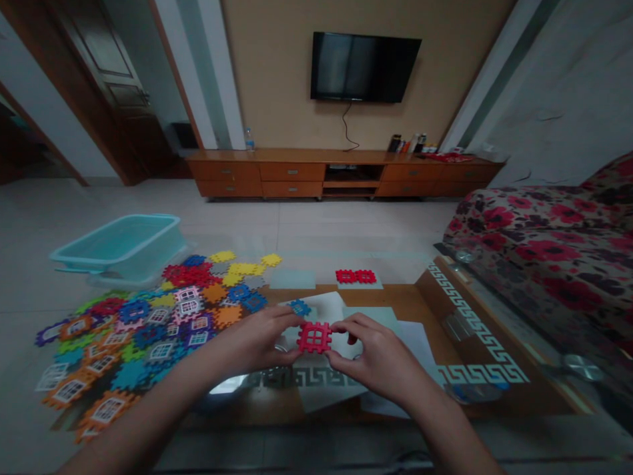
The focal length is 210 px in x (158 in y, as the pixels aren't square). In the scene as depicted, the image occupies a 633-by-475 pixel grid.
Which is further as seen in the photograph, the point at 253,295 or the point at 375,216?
the point at 375,216

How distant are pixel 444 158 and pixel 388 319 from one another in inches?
76.80

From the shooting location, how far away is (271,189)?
1.757 metres

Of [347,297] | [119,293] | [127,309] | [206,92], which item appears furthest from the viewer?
[206,92]

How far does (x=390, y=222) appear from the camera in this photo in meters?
1.713

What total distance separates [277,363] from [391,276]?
0.909 meters

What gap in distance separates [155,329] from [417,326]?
0.822 meters

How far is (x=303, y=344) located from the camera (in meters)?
0.315

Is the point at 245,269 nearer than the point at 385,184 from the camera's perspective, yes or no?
Yes

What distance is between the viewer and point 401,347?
261 mm

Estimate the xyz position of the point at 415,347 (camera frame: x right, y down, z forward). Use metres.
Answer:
(0.328, 0.482, 0.699)

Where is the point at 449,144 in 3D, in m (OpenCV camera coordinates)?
(1.236, -1.145, 1.946)

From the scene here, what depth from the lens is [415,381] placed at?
0.230 metres

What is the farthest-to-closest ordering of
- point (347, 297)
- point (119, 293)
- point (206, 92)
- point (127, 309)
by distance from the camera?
point (206, 92), point (347, 297), point (119, 293), point (127, 309)

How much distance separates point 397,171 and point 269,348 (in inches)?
73.38

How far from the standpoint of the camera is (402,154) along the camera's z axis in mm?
2065

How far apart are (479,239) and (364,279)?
0.831m

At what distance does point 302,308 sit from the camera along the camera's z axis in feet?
1.606

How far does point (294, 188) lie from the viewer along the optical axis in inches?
69.71

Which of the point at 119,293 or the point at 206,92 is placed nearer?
the point at 119,293

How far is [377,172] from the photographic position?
2.065 meters

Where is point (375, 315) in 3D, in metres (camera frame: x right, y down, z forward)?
(0.141, 0.248, 0.505)

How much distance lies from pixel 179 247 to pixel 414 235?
1473 millimetres
